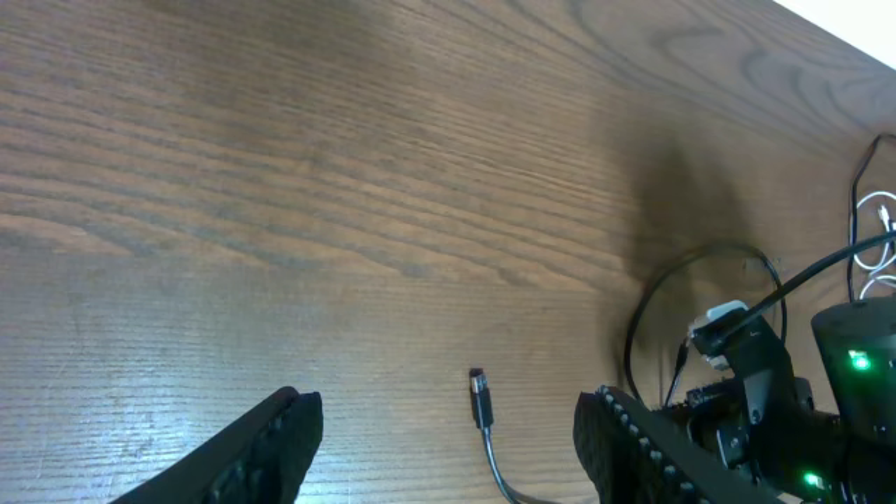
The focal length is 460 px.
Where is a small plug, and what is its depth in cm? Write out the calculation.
Position in the image: (480, 396)
Endpoints: (476, 368), (484, 428)
Size in the image = √((484 - 476)² + (428 - 368)²) = 61 px
Actual size ≈ 4.7 cm
Distance from the camera = focal length · actual size / size in the image = 460 · 4.7 / 61 = 35.4 cm
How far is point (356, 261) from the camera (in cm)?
30.8
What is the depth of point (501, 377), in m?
0.357
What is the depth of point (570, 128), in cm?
38.8
